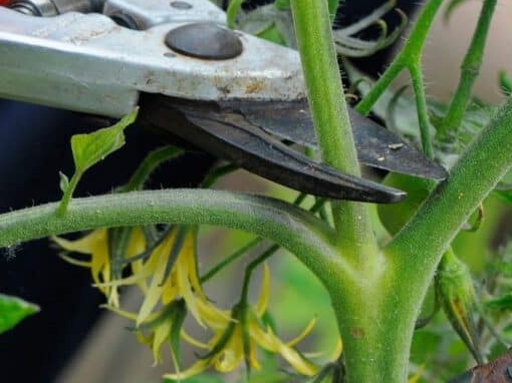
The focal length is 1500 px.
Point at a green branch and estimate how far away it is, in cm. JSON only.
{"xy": [485, 20], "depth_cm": 34.8}
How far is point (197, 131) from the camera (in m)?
0.336
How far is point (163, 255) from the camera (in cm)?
34.9
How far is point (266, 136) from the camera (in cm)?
33.1
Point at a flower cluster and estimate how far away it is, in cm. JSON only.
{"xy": [181, 299], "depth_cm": 36.1}
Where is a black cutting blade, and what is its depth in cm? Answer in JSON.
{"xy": [277, 157], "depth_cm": 32.2}
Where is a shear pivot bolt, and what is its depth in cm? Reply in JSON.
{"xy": [205, 41], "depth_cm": 35.6}
